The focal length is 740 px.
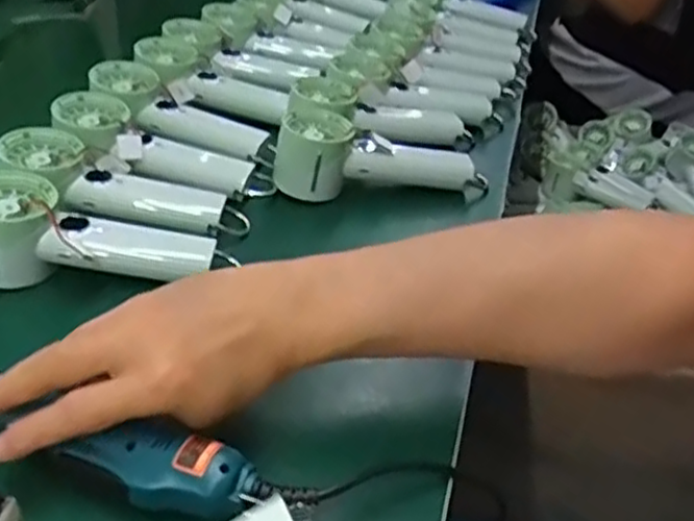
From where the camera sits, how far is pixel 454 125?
2.437 feet

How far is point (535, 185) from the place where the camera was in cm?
136.1

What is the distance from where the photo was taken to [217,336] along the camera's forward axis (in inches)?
14.63

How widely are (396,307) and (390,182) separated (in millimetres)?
290

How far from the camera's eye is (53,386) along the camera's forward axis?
37.8 centimetres

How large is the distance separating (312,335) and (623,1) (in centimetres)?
141.1

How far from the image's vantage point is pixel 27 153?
0.573 m

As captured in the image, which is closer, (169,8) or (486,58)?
(486,58)

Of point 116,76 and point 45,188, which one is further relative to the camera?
point 116,76

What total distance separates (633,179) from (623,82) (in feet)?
1.341

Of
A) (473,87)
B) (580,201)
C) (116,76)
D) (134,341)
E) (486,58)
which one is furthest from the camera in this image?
(580,201)

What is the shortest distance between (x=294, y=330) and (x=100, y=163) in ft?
0.930

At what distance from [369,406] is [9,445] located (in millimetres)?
220

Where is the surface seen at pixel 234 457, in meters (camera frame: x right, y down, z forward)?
(-0.058, 0.101, 0.378)

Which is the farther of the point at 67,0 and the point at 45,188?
the point at 67,0

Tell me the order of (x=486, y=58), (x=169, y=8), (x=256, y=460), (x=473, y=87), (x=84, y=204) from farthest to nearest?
(x=169, y=8)
(x=486, y=58)
(x=473, y=87)
(x=84, y=204)
(x=256, y=460)

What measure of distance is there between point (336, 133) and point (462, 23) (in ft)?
1.433

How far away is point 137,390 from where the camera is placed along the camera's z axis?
36.1 centimetres

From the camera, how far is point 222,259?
0.545 m

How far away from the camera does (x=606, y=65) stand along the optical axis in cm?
155.3

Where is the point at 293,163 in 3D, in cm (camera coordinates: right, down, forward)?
(-4.6, -8.3, 62.9)

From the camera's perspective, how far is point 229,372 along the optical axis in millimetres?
377

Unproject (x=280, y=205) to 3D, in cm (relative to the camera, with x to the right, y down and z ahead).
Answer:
(-5.8, -4.8, 64.9)
